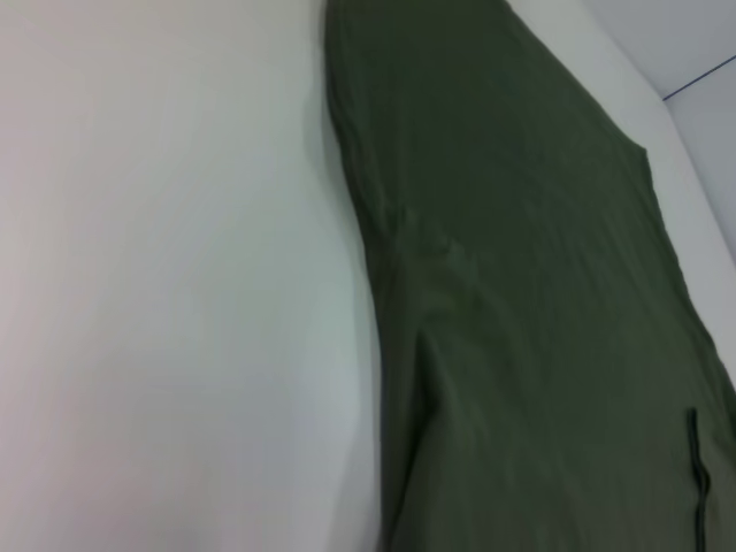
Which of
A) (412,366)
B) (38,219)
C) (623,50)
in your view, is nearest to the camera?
(38,219)

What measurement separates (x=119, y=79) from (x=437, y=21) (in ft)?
1.09

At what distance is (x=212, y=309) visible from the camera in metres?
0.24

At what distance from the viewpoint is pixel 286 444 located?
0.24 meters

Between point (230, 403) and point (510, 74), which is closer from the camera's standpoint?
point (230, 403)

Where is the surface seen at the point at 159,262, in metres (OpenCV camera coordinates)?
(-0.066, -0.006, 0.230)

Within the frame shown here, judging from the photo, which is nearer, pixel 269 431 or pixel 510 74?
pixel 269 431

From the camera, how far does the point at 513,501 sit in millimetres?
313

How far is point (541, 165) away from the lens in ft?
1.82

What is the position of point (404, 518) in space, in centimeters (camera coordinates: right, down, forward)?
(1.6, 8.9, 26.2)

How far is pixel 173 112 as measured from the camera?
267 mm

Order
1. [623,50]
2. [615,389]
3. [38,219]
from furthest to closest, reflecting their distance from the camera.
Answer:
[623,50], [615,389], [38,219]

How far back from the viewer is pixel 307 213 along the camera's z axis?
0.994 ft

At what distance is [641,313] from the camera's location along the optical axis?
57.1cm

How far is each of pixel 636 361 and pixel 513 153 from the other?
0.18 m

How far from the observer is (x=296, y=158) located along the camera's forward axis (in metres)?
0.32

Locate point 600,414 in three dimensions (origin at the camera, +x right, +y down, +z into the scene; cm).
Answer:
(14.5, 8.1, 42.6)

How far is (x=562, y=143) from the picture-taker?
626 millimetres

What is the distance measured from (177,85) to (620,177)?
1.824 ft

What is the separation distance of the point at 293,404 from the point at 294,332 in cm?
2.9

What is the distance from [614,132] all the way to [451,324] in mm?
540

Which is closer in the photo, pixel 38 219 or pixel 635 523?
pixel 38 219

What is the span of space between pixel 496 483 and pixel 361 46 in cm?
25.5
